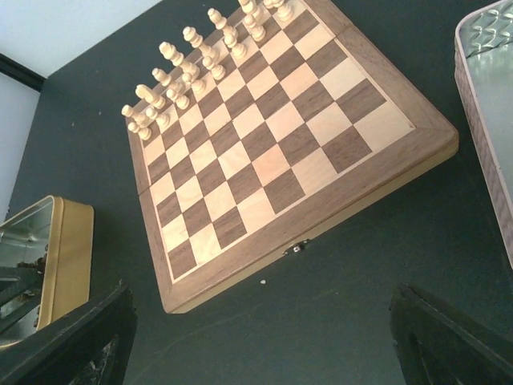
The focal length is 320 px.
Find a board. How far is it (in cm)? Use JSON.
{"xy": [313, 127], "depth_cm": 27.0}
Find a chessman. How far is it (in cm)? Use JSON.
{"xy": [175, 87], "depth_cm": 37.6}
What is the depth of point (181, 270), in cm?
30.2
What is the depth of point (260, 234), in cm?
26.8
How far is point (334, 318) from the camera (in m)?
0.239
